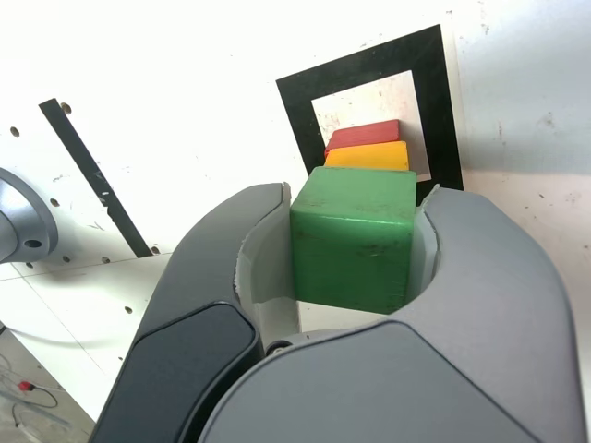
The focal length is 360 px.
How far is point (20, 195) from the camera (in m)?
0.322
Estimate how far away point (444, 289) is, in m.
0.069
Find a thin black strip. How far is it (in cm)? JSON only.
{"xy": [52, 110], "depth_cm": 27.9}
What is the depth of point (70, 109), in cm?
27.5
